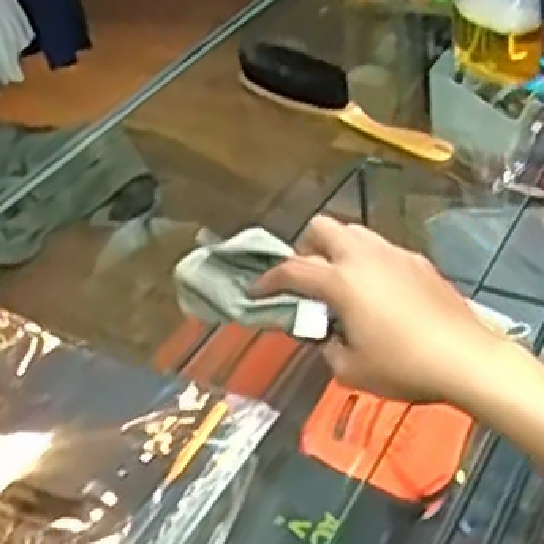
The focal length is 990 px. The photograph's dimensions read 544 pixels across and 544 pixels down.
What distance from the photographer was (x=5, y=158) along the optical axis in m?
2.827

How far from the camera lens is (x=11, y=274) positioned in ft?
8.830

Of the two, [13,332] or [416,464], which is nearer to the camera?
[13,332]

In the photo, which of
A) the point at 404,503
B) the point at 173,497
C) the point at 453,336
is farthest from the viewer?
the point at 404,503

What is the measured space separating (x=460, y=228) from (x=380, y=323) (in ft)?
3.295

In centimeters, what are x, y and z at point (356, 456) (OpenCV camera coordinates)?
(10.9, 23.6, 128.1)

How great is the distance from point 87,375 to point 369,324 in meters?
0.162

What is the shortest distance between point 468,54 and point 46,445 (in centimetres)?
54.7

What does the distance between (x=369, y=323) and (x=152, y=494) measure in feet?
0.506

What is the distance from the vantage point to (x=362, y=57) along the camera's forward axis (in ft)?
5.079

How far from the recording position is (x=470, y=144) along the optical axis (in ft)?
5.090

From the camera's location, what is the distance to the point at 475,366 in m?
0.548

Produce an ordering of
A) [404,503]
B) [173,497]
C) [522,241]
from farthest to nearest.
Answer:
[522,241] → [404,503] → [173,497]

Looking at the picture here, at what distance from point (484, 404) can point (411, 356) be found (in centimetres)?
4.8

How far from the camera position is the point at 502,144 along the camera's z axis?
1527 mm

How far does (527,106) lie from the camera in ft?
4.826

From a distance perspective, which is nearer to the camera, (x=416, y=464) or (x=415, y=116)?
(x=416, y=464)

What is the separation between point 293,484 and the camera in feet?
4.149

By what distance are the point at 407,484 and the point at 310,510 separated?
5.21 inches

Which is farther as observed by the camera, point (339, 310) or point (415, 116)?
point (415, 116)

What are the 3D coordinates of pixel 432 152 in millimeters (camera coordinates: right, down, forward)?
(130, -97, 794)

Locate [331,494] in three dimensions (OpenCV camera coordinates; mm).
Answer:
(76, 280, 1265)

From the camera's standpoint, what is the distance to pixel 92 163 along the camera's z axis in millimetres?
2789
